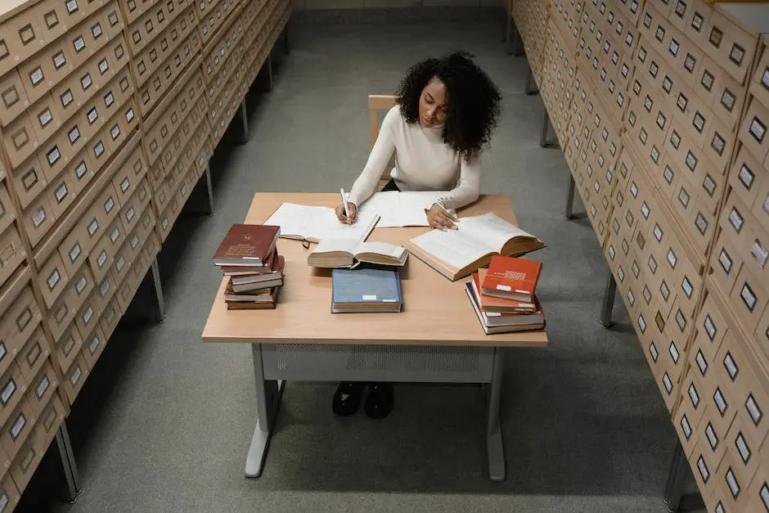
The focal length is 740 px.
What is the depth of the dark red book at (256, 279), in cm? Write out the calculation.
Edges: (228, 288), (284, 263)
Real span ≈ 18.2 cm
Span in pixels = sqrt((284 - 228)^2 + (288 - 263)^2) = 61 px
Distance = focal length * real span / span in pixels = 740 * 18.2 / 61 = 220.8 cm
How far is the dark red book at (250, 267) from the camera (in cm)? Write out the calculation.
Edges: (214, 265), (277, 251)
Real span ≈ 18.8 cm
Span in pixels = sqrt((277 - 214)^2 + (265 - 251)^2) = 65 px
Distance = focal length * real span / span in pixels = 740 * 18.8 / 65 = 214.0 cm
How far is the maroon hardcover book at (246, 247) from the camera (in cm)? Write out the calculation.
Edges: (214, 262), (279, 227)
Real span ≈ 21.8 cm
Span in pixels = sqrt((279 - 214)^2 + (262 - 227)^2) = 74 px
Distance = focal length * real span / span in pixels = 740 * 21.8 / 74 = 218.0 cm
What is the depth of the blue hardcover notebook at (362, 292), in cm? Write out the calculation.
Edges: (331, 291), (401, 290)
Real span ≈ 21.2 cm
Span in pixels = sqrt((401 - 331)^2 + (291 - 290)^2) = 70 px
Distance = focal length * real span / span in pixels = 740 * 21.2 / 70 = 224.1 cm
